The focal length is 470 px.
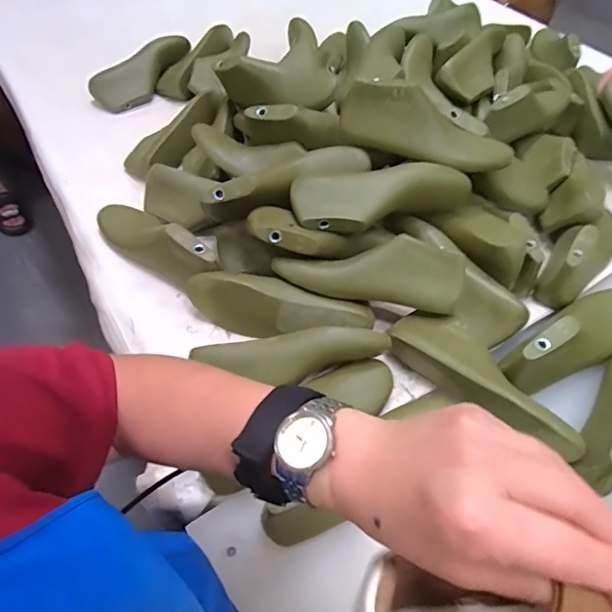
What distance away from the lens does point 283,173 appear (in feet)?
2.198

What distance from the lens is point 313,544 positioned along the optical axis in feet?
1.639

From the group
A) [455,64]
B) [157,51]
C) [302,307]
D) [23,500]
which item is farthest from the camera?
[157,51]

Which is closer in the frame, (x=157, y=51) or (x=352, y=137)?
(x=352, y=137)

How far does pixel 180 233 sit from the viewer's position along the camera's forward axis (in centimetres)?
65.6

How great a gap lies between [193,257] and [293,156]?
22.1 centimetres

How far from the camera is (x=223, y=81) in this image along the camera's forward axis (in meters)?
0.837

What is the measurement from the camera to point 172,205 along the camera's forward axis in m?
0.767

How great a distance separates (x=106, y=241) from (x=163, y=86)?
0.453 m

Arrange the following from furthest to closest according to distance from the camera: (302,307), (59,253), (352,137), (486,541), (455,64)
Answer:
1. (59,253)
2. (455,64)
3. (352,137)
4. (302,307)
5. (486,541)

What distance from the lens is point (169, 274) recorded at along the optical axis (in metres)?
0.681

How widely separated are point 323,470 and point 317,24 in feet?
5.401

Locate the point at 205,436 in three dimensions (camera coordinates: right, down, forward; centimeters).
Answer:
(-6.4, 8.3, 29.8)

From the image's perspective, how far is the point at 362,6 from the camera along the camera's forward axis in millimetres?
1526

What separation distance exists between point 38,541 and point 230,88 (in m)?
0.805

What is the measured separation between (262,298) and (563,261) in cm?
42.0

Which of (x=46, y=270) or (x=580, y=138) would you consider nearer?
(x=580, y=138)

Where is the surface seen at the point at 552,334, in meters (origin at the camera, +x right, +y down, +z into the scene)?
(0.301, 0.035, 0.571)

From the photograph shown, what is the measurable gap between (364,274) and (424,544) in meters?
0.450

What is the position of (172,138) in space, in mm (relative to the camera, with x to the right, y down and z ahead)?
(-238, -299, 836)

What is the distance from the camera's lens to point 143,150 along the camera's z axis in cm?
84.3

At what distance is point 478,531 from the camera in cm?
16.9

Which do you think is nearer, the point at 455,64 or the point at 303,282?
the point at 303,282
